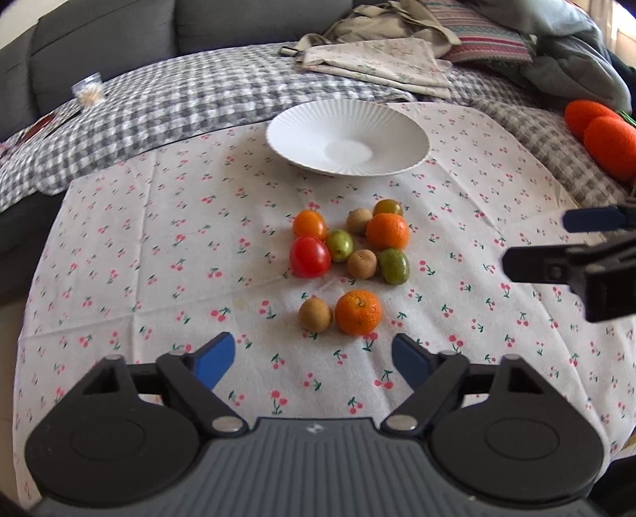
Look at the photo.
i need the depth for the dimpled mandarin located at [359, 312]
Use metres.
0.219 metres.
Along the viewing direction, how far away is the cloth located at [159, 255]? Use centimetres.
28.7 centimetres.
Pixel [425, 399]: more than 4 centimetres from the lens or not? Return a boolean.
True
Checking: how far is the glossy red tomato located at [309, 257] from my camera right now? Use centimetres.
24.7 centimetres.
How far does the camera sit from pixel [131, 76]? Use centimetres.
58.9 centimetres.
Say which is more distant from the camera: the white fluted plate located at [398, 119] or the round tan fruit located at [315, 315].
The white fluted plate.
